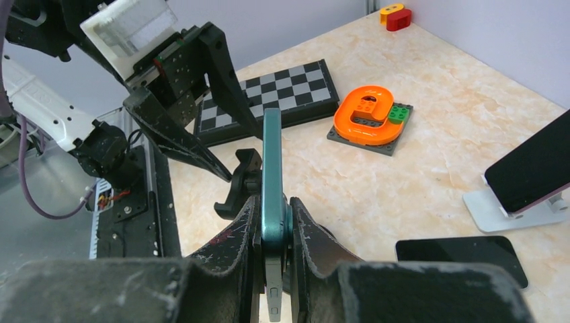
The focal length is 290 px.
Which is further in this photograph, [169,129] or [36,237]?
[36,237]

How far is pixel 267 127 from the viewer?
120mm

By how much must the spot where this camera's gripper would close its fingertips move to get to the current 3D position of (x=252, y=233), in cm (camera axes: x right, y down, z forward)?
(-0.7, 0.3, -5.1)

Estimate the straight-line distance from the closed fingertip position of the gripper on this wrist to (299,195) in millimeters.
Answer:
367

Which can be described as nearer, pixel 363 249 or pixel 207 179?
pixel 363 249

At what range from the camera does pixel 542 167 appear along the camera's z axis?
0.34 metres

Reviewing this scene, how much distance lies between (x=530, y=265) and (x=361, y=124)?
0.32 metres

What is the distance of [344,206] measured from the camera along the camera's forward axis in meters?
0.48

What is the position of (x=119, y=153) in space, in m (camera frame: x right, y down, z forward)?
(-0.316, -0.019, 0.550)

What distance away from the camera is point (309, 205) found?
0.49 meters

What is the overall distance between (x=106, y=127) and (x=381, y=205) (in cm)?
50.8

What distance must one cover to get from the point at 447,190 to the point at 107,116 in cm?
85.8

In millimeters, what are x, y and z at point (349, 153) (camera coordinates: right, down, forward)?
(120, -20, 546)

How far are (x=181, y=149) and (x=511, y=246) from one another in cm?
42.6

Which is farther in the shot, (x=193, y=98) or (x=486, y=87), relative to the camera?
(x=486, y=87)

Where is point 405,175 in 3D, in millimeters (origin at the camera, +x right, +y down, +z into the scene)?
(203, 20, 489)

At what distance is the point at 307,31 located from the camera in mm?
873

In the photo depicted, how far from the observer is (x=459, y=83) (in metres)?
0.59

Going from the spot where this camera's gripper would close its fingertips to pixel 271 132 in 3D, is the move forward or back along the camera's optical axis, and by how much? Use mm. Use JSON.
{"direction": "back", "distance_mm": 30}

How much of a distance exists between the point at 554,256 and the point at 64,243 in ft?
2.62

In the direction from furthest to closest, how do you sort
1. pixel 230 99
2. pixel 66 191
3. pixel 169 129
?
pixel 66 191, pixel 230 99, pixel 169 129

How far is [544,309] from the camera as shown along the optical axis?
338 mm

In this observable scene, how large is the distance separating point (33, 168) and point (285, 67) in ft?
2.31

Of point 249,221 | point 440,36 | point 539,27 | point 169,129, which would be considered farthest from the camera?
point 440,36

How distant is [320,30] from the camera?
88.6 centimetres

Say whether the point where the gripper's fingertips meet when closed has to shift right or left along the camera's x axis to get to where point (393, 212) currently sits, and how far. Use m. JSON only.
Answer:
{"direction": "right", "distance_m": 0.173}

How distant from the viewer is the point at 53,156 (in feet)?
2.46
